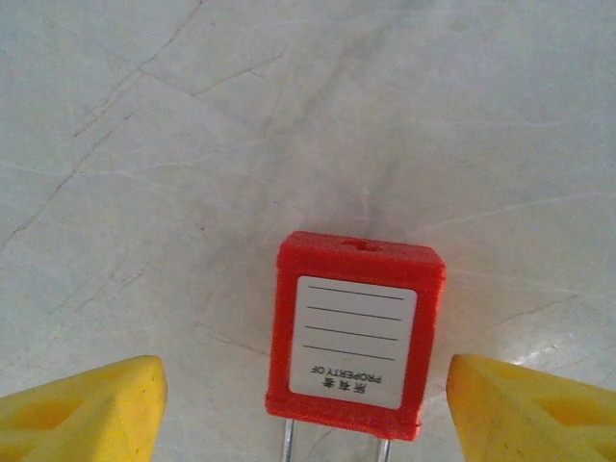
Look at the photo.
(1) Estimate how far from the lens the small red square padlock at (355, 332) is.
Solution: approx. 8.7 cm
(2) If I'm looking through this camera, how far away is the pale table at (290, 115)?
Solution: approx. 10.1 cm
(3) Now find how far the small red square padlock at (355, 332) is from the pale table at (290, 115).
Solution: approx. 5.8 cm
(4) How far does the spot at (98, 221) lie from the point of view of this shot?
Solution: approx. 11.5 cm
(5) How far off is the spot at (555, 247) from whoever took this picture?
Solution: approx. 9.6 cm
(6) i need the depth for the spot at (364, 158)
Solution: approx. 10.0 cm
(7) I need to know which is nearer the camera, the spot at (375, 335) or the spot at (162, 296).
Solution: the spot at (375, 335)
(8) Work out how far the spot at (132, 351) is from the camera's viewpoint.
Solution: approx. 12.2 cm
